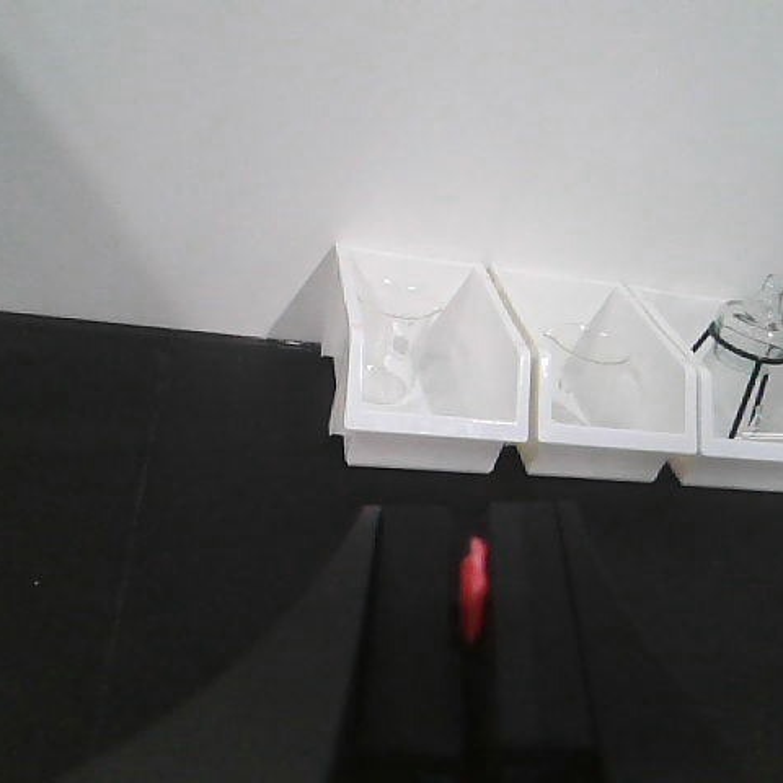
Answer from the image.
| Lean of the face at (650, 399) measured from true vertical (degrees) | 18 |
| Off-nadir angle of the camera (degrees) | 59 |
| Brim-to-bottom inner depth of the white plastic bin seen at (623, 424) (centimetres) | 10 |
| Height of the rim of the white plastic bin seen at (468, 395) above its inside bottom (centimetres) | 11 |
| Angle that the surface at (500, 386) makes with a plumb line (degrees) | 10 |
